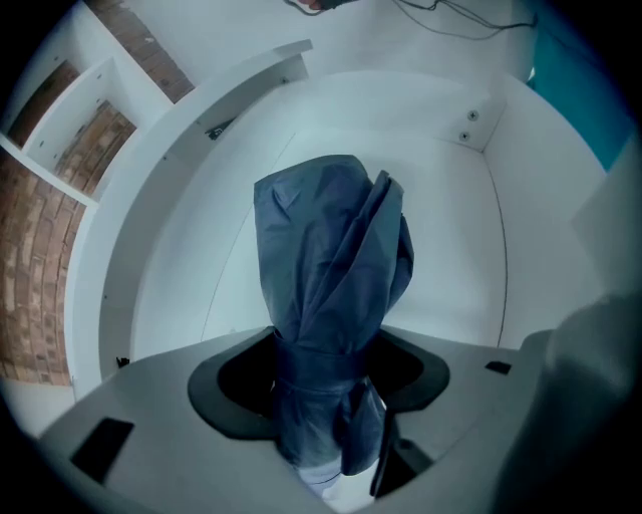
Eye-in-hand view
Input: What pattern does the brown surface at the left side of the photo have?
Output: Brick or wood-block pattern
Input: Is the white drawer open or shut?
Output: Open
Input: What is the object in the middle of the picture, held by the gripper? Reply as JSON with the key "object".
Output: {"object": "folded umbrella"}
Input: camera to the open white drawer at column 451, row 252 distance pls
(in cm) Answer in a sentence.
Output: That's 11.3 cm.
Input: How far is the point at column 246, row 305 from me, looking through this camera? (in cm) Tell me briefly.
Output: Maybe 13.2 cm.
